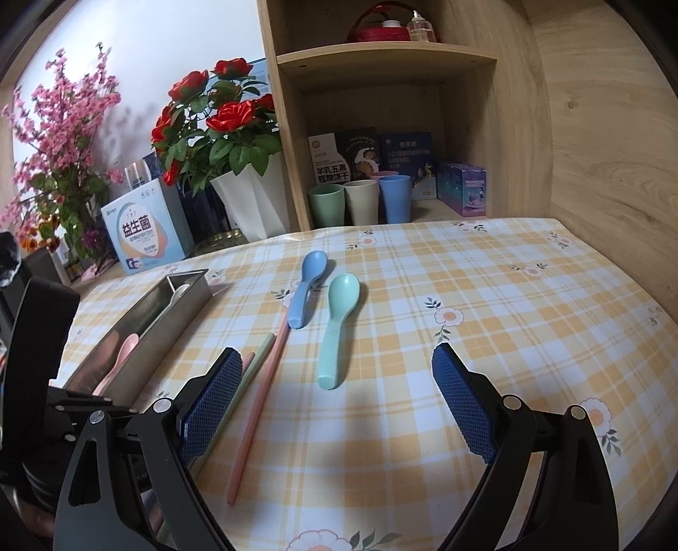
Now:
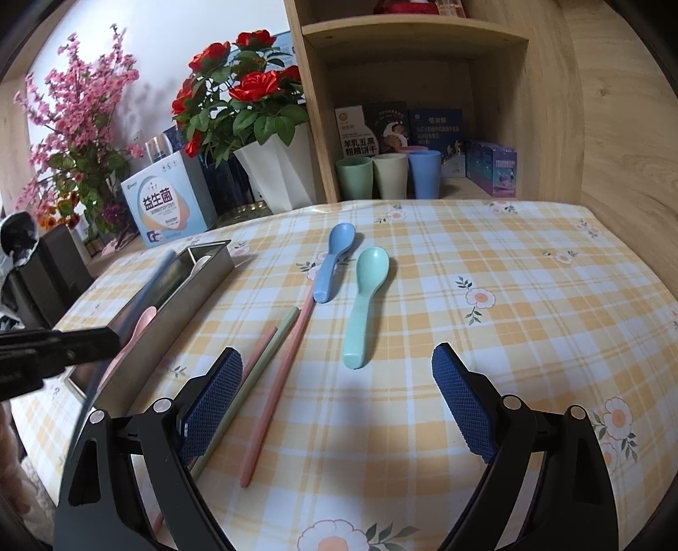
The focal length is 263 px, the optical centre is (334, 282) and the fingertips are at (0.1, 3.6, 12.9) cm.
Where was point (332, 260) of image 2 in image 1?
[305, 287]
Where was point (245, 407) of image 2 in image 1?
[228, 429]
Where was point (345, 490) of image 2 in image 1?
[327, 501]
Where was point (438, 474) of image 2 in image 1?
[414, 483]
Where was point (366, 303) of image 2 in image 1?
[338, 328]
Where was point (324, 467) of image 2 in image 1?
[306, 481]
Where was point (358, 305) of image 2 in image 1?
[330, 330]
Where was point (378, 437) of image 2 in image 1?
[355, 451]
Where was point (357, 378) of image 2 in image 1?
[332, 398]
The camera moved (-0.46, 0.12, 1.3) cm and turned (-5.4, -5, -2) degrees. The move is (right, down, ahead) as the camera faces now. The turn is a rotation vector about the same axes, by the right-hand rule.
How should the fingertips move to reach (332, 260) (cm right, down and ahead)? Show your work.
In image 1: (305, 287)
Lens distortion: small
Without the rotation = (305, 287) rotated by (5.4, 5, 2) degrees = (328, 262)
Disparity in x = 328 - 332 = -4 px, too small to triangulate
Depth ≈ 29.2 cm
Right of the camera = (x - centre x) * depth / focal length = (332 - 334) * 29.2 / 263 = -0.2 cm
Down from the camera = (y - centre y) * depth / focal length = (260 - 282) * 29.2 / 263 = -2.4 cm
From the fingertips = (right, down, depth) - fingertips = (-0.2, -2.4, 29.2) - (0.1, 3.6, 12.9) = (-0.3, -6.0, 16.3) cm
Would closing now pinch that exact spot? no
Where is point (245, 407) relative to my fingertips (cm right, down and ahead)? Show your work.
In image 1: (228, 429)
Lens distortion: too large to triangulate
Depth ≈ 17.3 cm
Right of the camera ≈ -6.6 cm
Down from the camera ≈ 9.4 cm
From the fingertips = (right, down, depth) - fingertips = (-6.6, 9.4, 17.3) - (0.1, 3.6, 12.9) = (-6.7, 5.8, 4.4) cm
Would closing now pinch that exact spot? no
